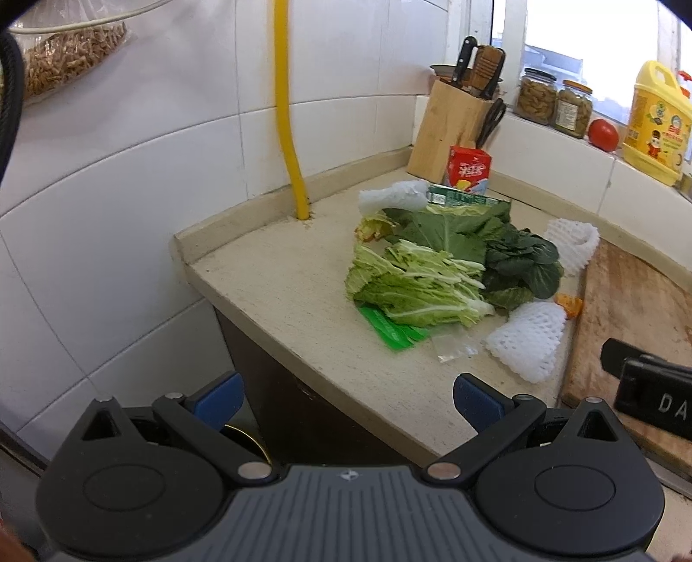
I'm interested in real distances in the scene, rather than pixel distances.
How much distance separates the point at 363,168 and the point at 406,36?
12.20 inches

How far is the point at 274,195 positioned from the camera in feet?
1.46

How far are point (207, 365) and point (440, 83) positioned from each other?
647 mm

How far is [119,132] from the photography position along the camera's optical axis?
0.24 meters

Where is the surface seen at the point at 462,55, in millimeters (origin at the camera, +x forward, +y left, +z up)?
(431, -206, 438)

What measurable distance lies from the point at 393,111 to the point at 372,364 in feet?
1.77

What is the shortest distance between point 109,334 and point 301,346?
0.884ft

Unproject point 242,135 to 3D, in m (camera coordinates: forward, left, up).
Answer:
(0.364, 0.139, 0.211)

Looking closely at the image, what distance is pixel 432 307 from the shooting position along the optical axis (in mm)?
291

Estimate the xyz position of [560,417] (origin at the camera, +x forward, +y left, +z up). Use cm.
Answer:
(7.9, -6.6, -3.7)

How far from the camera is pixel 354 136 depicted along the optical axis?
531 millimetres

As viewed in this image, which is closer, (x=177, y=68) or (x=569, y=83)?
(x=177, y=68)

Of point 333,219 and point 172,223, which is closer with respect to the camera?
point 172,223

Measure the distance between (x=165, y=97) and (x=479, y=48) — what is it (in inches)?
19.66

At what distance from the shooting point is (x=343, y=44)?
1.295 feet

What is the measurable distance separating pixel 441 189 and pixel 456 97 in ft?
0.67

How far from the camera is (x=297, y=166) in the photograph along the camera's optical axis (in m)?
0.43

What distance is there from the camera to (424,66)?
1.880 ft

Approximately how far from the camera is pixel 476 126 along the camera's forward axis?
477mm

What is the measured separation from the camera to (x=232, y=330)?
0.45 m

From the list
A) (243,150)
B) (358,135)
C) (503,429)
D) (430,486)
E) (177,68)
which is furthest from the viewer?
(358,135)

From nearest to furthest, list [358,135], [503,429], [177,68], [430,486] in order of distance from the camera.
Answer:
[430,486] → [503,429] → [177,68] → [358,135]

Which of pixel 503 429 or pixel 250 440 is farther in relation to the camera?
pixel 250 440
